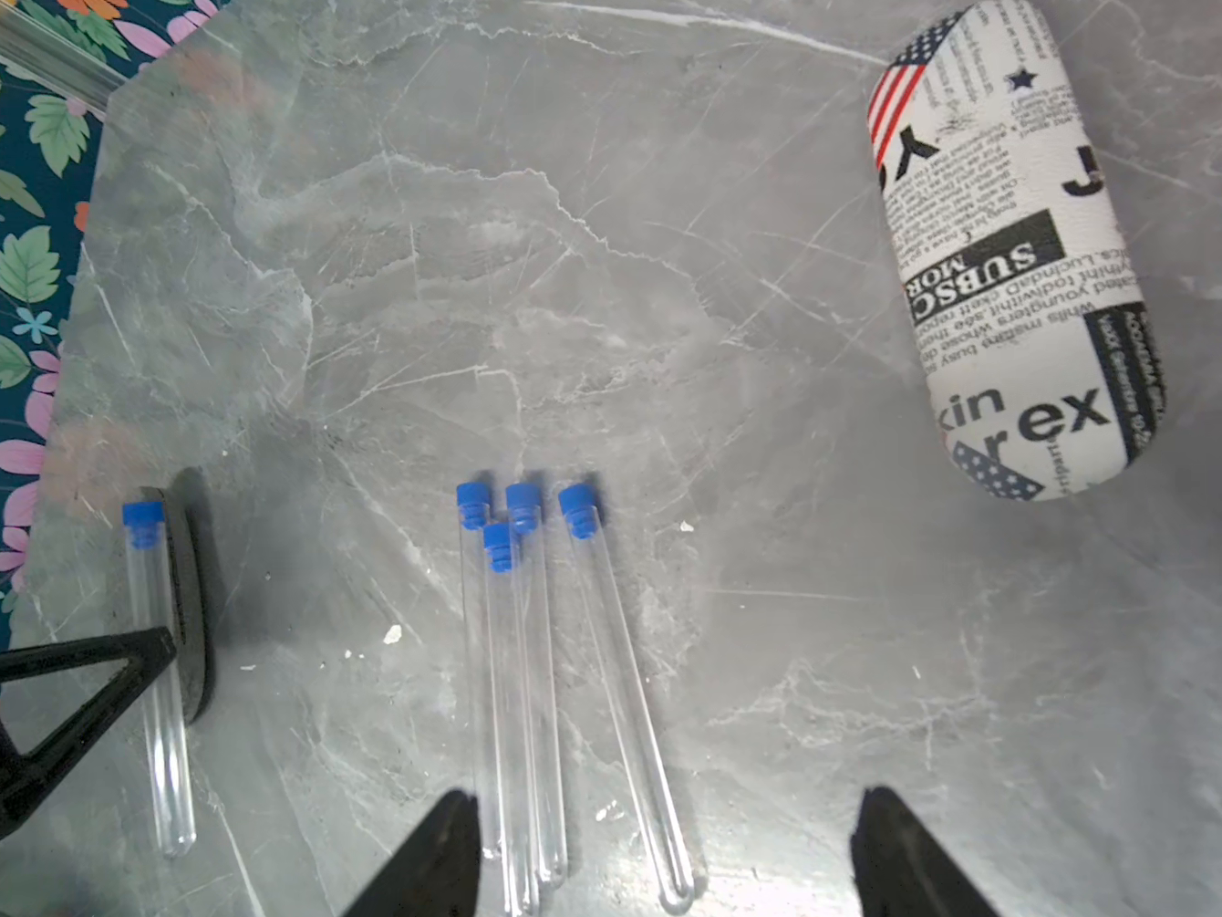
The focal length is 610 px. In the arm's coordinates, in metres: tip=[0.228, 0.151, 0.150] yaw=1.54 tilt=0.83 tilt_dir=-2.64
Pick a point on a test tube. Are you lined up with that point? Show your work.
Test tube: at (617, 667)
Going straight down, the gripper lands at: (845, 715)
Gap right in the image: about -0.092 m
Gap up in the image: about 0.012 m
Image right, in the arm's axes = (cos(yaw), sin(yaw)) = (cos(1.54), sin(1.54)) = (0.031, 1.000)
Image up, in the arm's axes = (-sin(yaw), cos(yaw)) = (-1.000, 0.031)
Move = gap right * image right + gap up * image up = -0.092 * (0.031, 1.000) + 0.012 * (-1.000, 0.031) = (-0.015, -0.092) m
Goal = tip + move = (0.228, 0.151) + (-0.015, -0.092) = (0.213, 0.059) m
Length of the move = sqrt((-0.015)^2 + (-0.092)^2) = 0.093 m
Lined up (within 0.02 m)? 0.093 >= 0.02, so no
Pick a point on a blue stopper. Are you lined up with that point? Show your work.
Blue stopper: at (575, 500)
Going straight down, the gripper lands at: (845, 715)
Gap right in the image: about -0.106 m
Gap up in the image: about 0.078 m
Image right, in the arm's axes = (cos(yaw), sin(yaw)) = (cos(1.54), sin(1.54)) = (0.031, 1.000)
Image up, in the arm's axes = (-sin(yaw), cos(yaw)) = (-1.000, 0.031)
Move = gap right * image right + gap up * image up = -0.106 * (0.031, 1.000) + 0.078 * (-1.000, 0.031) = (-0.081, -0.104) m
Goal = tip + move = (0.228, 0.151) + (-0.081, -0.104) = (0.147, 0.047) m
Length of the move = sqrt((-0.081)^2 + (-0.104)^2) = 0.132 m
Lined up (within 0.02 m)? 0.132 >= 0.02, so no
